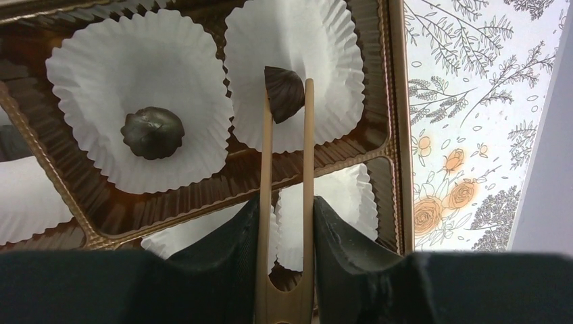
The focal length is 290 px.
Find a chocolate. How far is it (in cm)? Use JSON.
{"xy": [152, 131], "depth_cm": 14.4}
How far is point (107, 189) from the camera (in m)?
0.149
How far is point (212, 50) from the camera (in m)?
0.143
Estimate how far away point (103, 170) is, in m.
0.147
